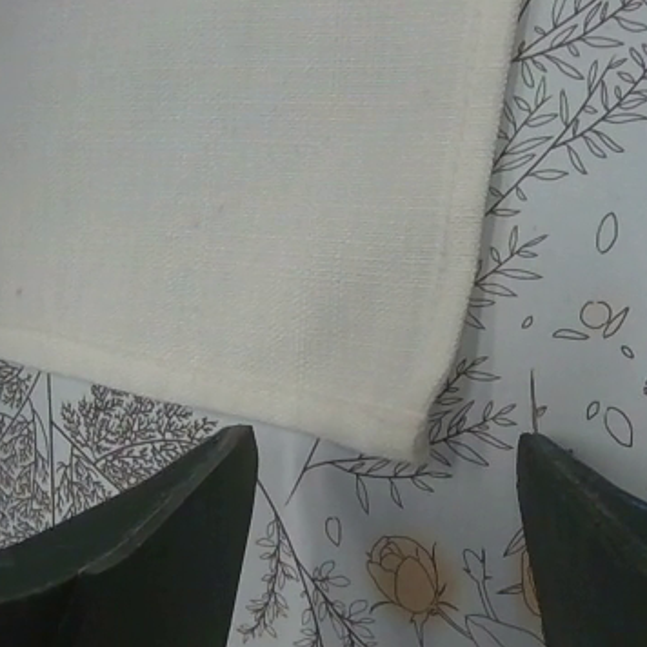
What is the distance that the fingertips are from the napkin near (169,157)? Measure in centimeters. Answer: 8.9 cm
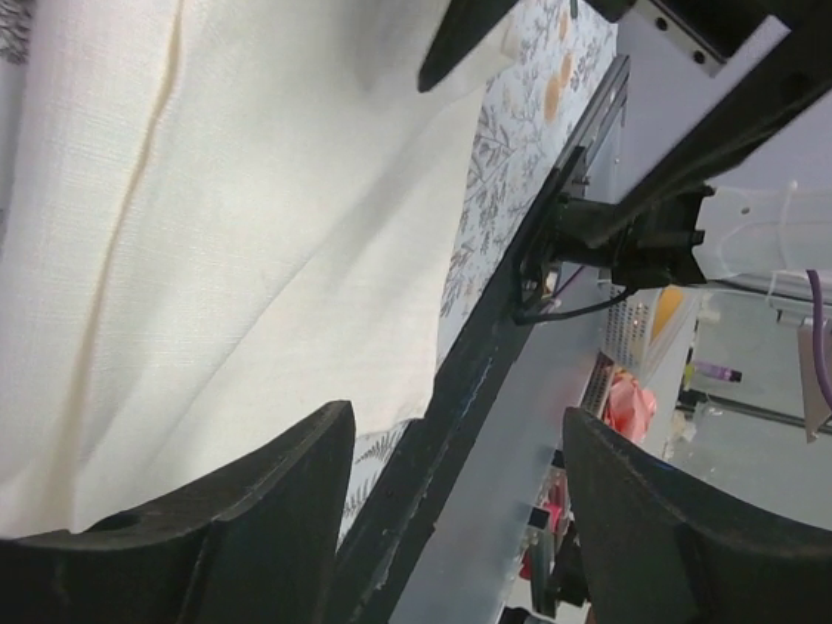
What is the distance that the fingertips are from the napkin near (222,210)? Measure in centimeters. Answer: 10.7 cm
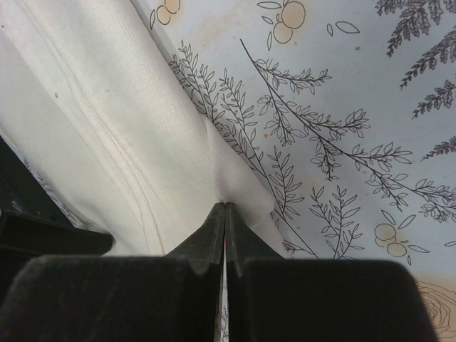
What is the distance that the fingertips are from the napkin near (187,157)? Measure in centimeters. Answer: 3.5 cm
